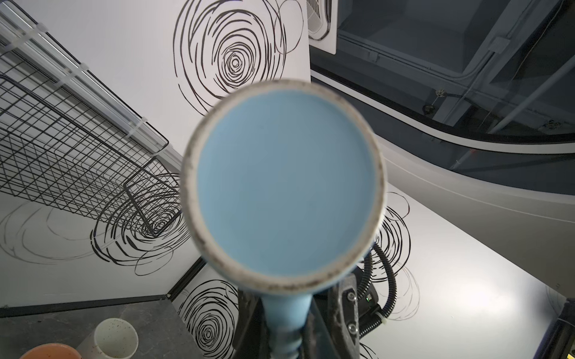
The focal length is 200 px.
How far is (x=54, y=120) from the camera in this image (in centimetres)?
31.7

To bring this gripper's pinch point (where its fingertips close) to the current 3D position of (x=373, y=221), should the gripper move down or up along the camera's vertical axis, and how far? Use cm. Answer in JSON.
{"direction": "up", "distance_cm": 4.1}

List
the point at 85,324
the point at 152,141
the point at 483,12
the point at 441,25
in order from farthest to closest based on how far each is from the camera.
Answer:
the point at 441,25 → the point at 483,12 → the point at 85,324 → the point at 152,141

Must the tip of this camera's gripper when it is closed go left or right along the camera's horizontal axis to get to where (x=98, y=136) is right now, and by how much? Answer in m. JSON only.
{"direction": "left", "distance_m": 0.337}

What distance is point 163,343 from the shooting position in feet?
1.988

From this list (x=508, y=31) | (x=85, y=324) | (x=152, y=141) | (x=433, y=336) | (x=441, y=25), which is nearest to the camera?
(x=152, y=141)

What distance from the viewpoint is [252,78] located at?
1.841 ft

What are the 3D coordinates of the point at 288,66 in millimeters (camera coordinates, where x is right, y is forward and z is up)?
(11, 634, 342)

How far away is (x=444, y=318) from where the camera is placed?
663mm

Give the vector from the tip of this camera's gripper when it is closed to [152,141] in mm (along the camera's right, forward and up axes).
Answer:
(-278, 327, 132)

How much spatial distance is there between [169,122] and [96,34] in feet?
0.575

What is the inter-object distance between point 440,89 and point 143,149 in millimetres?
2468

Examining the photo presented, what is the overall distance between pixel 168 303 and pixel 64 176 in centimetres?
58.2

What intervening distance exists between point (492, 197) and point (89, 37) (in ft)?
8.853

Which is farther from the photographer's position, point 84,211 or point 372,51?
point 372,51

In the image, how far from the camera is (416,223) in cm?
79.4

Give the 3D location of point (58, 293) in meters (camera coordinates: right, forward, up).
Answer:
(-0.545, 0.481, -0.250)

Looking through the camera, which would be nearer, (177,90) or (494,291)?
(177,90)

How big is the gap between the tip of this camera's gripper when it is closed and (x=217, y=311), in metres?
0.863

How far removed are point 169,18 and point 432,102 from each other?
254.8cm

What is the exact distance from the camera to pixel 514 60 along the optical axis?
1488mm

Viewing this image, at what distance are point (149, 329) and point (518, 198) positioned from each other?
262.3 centimetres

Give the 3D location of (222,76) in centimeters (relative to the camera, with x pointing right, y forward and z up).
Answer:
(-15.3, 49.4, 24.4)

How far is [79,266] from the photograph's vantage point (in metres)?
0.490

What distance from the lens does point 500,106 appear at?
1.689 metres

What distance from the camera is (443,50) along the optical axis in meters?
1.857
